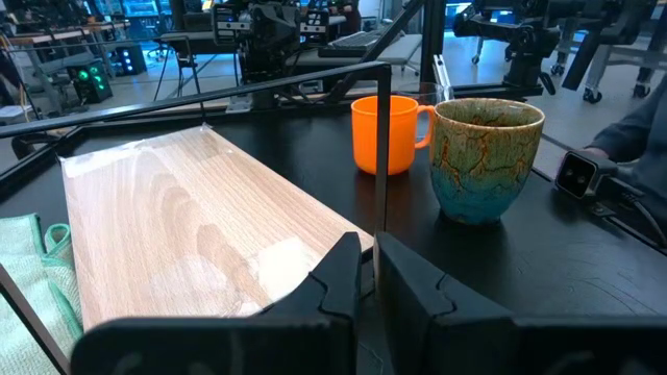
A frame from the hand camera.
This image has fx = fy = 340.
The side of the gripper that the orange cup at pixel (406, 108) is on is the right.
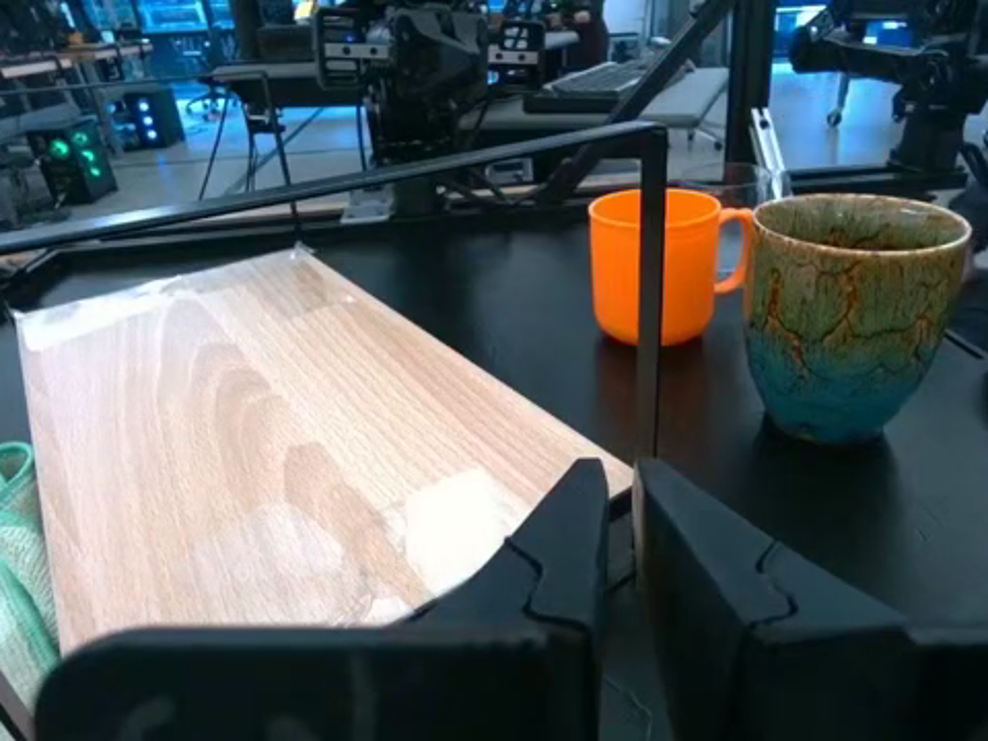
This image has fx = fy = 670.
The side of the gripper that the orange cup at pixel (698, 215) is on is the right.
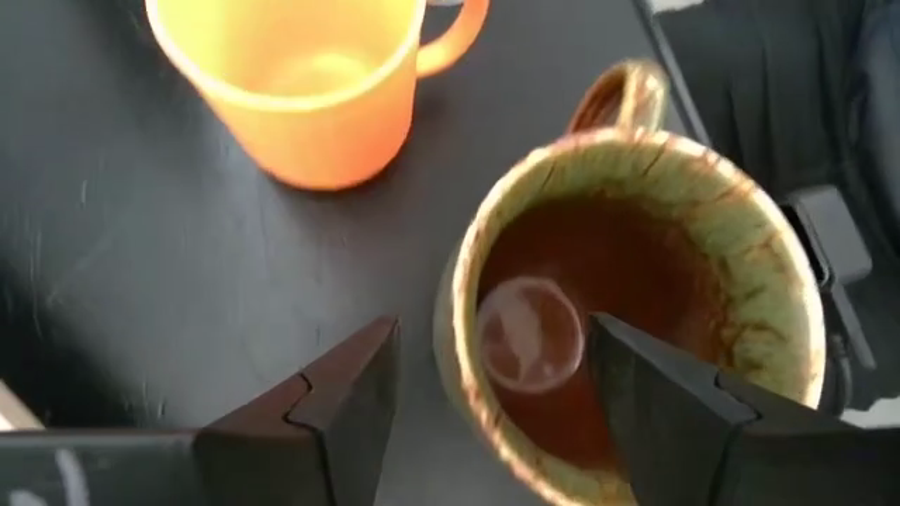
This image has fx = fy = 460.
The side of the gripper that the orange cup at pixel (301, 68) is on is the left.
